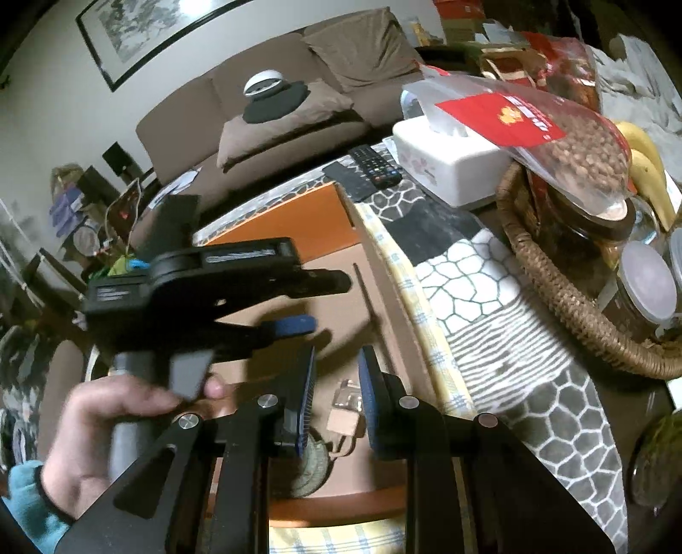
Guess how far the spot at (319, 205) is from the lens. 29.3 cm from the camera.
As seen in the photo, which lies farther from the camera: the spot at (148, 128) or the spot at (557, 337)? The spot at (148, 128) is the more distant one.
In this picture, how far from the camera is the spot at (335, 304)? Maybe 29.0 cm.
